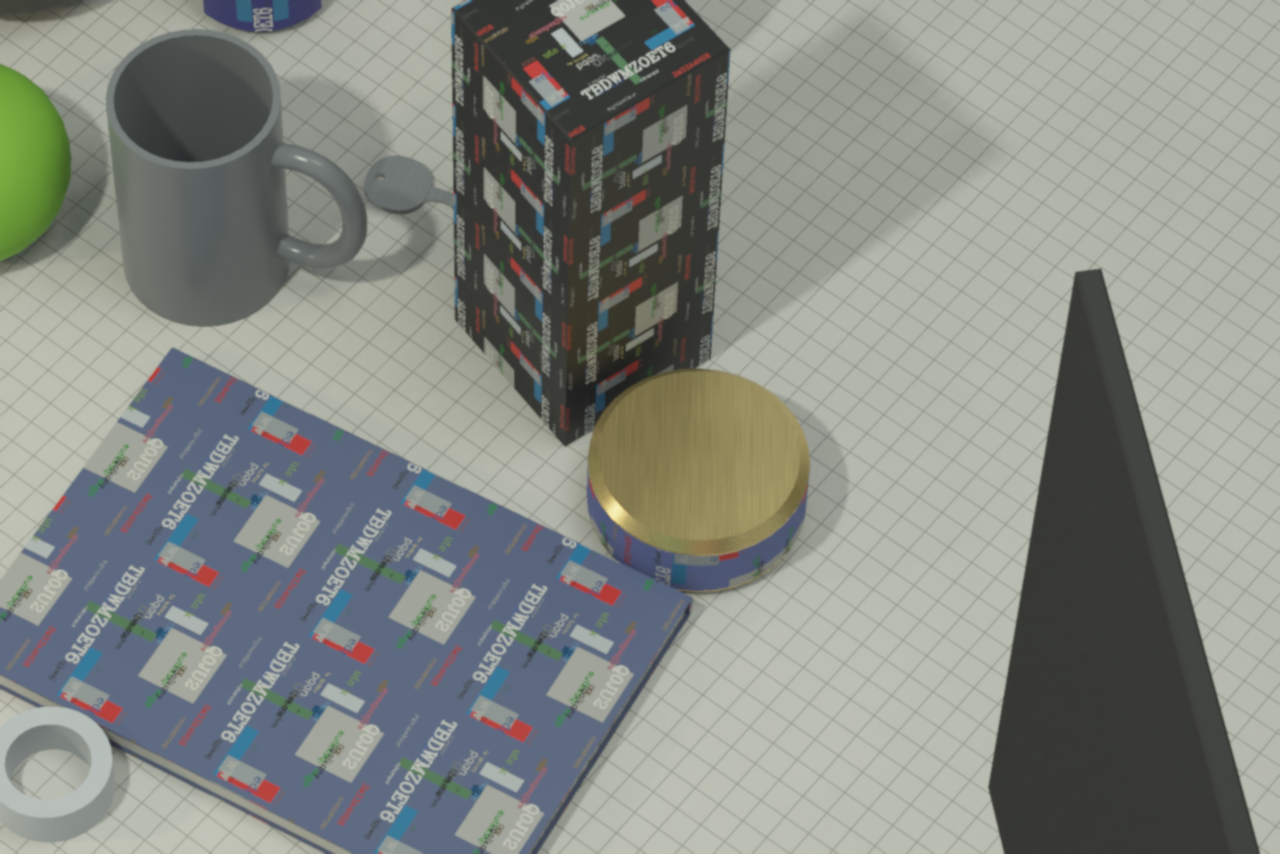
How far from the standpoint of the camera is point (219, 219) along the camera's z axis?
1.91 m

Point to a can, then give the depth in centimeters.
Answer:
(698, 479), 189.1 centimeters

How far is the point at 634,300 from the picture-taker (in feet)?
6.19

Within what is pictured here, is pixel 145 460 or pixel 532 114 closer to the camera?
pixel 532 114

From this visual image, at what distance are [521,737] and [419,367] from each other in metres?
0.18

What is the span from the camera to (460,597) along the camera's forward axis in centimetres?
188.6

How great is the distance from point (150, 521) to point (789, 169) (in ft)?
1.01

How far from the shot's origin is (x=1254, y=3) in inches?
81.44

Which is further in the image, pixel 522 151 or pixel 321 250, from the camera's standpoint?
pixel 321 250

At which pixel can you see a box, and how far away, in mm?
(586, 194), 1806 mm

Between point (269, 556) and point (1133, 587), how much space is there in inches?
21.21

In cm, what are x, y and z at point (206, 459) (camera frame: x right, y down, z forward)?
(-16.7, 1.3, 191.8)

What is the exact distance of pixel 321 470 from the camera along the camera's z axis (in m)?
1.92

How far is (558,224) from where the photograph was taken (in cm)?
182.3

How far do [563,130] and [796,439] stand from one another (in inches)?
7.49

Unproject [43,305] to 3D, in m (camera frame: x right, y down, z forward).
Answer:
(-0.236, -0.048, 1.970)

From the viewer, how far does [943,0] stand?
206.5cm

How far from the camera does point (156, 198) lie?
6.231ft
